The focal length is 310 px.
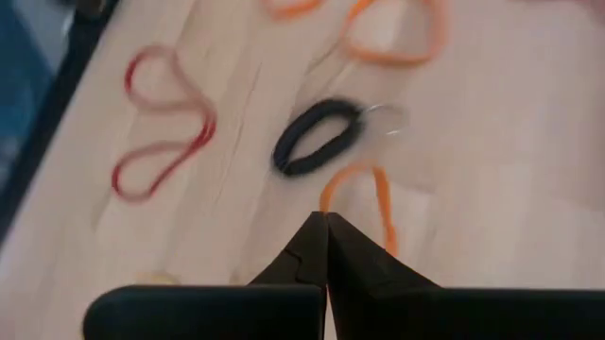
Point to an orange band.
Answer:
(379, 184)

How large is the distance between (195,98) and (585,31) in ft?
0.775

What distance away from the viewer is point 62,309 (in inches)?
7.16

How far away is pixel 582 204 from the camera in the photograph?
0.161 meters

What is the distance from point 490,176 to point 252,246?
13.9cm

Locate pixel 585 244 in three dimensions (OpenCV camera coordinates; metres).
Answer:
(0.149, 0.037, 0.158)

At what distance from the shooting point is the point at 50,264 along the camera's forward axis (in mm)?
187

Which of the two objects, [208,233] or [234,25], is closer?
[208,233]

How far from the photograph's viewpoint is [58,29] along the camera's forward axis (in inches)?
8.17

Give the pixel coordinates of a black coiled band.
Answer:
[317, 137]

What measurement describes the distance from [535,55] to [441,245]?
4.91 inches

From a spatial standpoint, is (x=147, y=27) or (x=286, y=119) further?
(x=147, y=27)

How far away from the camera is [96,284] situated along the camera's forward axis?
0.597 feet

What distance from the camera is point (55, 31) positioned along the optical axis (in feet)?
0.679

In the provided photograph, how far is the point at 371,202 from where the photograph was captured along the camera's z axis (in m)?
0.173

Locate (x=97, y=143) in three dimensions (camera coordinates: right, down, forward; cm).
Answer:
(-13.1, -1.9, 19.8)

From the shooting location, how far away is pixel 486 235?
16.4cm

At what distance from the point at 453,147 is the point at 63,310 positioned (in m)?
0.248
